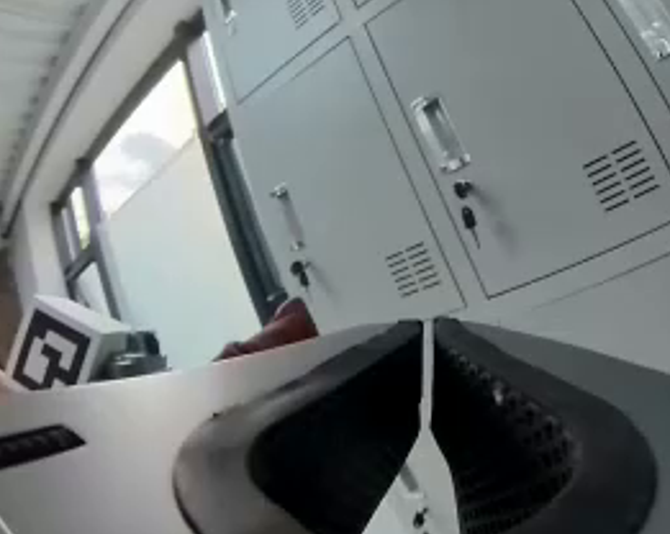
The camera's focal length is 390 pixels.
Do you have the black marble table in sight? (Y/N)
N.
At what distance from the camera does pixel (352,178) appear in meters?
0.55
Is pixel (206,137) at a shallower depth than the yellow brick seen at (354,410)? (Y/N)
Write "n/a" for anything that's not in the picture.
n/a
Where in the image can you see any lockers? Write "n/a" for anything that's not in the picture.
(604,75)
